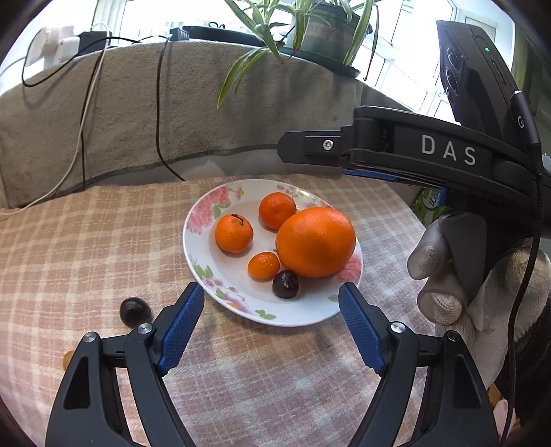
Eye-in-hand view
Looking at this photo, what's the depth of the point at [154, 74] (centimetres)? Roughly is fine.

17cm

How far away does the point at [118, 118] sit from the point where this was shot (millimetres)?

192mm

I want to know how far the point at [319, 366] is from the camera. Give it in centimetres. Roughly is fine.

15cm

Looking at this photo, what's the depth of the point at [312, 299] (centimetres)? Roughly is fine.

18cm

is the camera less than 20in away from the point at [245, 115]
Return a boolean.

true

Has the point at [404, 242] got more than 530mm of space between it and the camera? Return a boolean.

false

